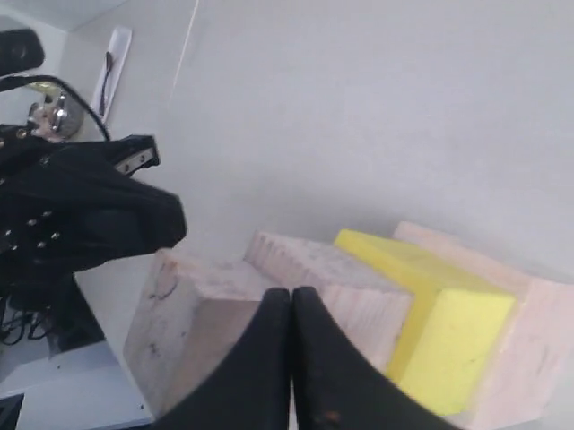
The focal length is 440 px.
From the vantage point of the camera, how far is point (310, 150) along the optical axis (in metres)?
0.465

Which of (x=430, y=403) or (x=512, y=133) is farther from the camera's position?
(x=512, y=133)

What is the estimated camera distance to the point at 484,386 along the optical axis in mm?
204

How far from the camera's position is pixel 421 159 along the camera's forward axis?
1.164 feet

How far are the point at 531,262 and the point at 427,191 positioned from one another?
0.092 m

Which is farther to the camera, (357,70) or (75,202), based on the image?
(357,70)

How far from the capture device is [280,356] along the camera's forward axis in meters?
0.083

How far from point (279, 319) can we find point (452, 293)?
0.101 meters

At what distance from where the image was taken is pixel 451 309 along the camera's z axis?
6.91 inches

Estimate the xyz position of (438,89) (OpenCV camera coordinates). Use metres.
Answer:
(0.122, -0.087, 0.356)

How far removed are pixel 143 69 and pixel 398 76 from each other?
2.313ft

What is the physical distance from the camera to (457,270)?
0.693 ft

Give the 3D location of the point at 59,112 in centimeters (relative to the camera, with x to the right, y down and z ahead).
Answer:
(-67.9, -25.7, 134.2)

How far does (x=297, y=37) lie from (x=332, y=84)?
0.349ft

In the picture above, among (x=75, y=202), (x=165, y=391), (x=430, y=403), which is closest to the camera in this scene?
(x=165, y=391)

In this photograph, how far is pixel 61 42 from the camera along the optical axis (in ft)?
5.613

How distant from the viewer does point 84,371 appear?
4.226ft

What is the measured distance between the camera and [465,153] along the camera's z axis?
0.325 metres

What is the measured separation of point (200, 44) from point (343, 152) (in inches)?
17.03

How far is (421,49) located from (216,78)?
0.371 meters

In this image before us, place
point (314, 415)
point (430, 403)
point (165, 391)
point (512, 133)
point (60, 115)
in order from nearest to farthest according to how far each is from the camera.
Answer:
point (314, 415), point (165, 391), point (430, 403), point (512, 133), point (60, 115)

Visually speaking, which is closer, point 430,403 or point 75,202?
point 430,403

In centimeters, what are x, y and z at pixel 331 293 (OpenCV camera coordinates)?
(1.5, 3.2, 14.7)
